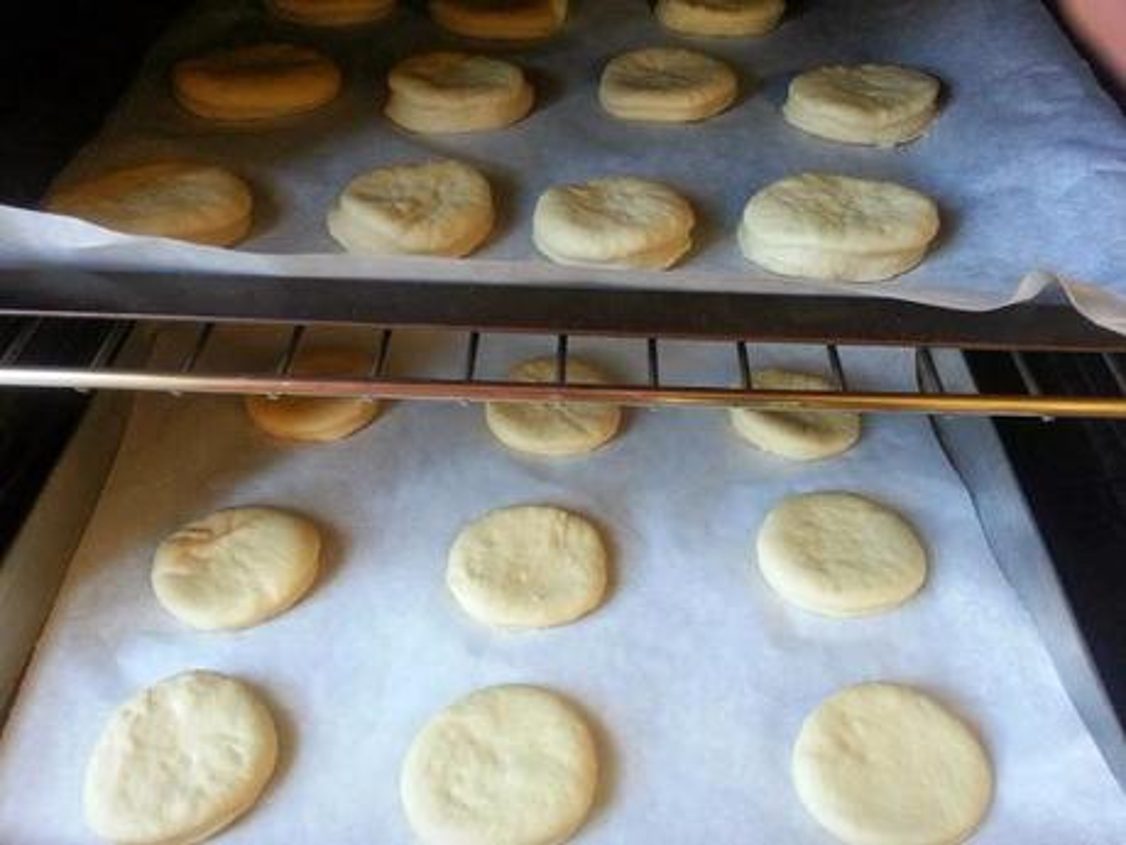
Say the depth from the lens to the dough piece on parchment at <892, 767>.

56.4 cm

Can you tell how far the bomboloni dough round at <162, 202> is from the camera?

64.1 cm

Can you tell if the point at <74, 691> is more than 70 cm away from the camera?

no

